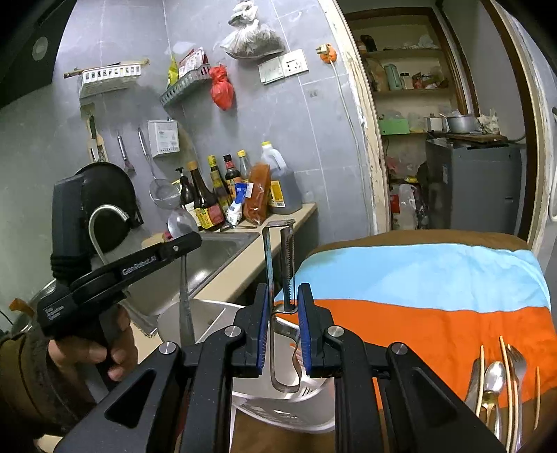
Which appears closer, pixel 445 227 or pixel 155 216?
pixel 155 216

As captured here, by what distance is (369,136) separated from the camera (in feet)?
1.889

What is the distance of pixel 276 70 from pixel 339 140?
32.8 centimetres

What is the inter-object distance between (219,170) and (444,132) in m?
1.582

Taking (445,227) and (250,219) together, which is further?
(445,227)

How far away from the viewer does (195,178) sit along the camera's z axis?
712 mm

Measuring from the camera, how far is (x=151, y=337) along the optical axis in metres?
0.326

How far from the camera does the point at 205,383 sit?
0.168 feet

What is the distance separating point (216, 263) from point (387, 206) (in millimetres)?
650

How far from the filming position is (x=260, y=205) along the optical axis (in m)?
0.697

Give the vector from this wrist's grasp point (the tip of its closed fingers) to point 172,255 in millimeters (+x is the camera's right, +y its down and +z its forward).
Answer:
(-83, -21, 20)

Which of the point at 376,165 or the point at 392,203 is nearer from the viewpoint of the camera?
the point at 376,165

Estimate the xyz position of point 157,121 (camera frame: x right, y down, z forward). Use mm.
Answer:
(-491, -454, 667)

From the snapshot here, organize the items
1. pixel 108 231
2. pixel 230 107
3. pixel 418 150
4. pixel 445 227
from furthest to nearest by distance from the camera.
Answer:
1. pixel 418 150
2. pixel 445 227
3. pixel 230 107
4. pixel 108 231

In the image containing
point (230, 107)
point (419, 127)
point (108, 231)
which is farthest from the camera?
point (419, 127)

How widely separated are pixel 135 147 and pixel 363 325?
3.040 ft

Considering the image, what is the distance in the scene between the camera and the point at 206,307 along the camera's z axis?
0.203m

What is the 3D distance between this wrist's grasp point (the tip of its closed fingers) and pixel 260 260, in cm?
37.9

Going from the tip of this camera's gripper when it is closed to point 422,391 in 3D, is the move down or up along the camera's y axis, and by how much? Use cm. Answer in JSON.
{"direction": "down", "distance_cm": 1.6}

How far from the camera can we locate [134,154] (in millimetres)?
660

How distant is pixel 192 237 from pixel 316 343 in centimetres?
17.9

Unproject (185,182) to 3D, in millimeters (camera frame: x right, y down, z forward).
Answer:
(-372, -205, 767)

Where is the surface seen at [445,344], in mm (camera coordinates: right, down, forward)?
(208, 138, 183)

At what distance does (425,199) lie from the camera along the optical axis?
1.331 metres

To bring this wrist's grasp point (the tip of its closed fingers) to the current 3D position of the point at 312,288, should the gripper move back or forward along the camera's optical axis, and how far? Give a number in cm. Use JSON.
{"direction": "forward", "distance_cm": 22.3}

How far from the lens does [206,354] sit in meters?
0.063

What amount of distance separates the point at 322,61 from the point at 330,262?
60.3 cm
